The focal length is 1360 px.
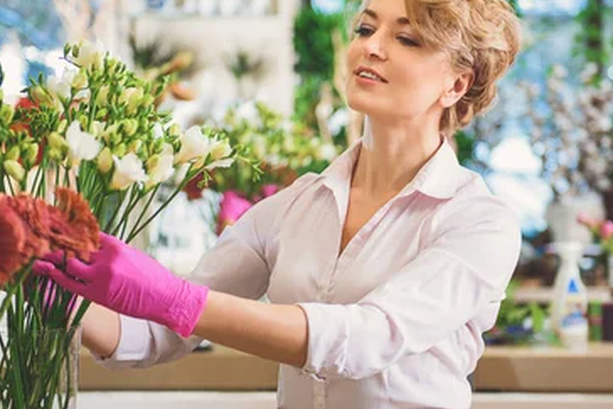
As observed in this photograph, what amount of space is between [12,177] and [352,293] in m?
0.67

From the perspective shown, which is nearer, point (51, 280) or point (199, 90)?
point (51, 280)

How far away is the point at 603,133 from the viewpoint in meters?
5.91

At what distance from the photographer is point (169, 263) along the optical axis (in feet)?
15.5

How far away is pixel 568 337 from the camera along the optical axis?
3710 millimetres

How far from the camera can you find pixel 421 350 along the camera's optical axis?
1.70 m

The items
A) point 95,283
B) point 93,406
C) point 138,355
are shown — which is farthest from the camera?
point 93,406

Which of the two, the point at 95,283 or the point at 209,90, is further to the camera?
the point at 209,90

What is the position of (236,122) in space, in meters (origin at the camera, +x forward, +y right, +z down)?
(3.97, -0.20, -0.24)

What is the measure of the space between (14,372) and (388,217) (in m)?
0.71

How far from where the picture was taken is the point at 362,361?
162cm

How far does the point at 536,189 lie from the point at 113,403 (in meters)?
4.41

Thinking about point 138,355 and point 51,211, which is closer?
point 51,211

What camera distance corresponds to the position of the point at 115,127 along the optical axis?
136 centimetres

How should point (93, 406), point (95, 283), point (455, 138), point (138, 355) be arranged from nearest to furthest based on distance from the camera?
point (95, 283) < point (138, 355) < point (93, 406) < point (455, 138)

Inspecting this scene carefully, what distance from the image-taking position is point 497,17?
6.62 feet

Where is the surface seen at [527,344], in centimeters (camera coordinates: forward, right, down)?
(370, 61, 38)

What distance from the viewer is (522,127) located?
6.94m

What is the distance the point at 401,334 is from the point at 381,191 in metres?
0.40

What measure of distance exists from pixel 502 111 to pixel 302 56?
104cm

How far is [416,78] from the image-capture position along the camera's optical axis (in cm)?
192

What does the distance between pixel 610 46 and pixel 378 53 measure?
17.1ft

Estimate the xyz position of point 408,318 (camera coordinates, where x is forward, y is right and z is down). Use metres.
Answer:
(1.68, 0.13, 0.14)
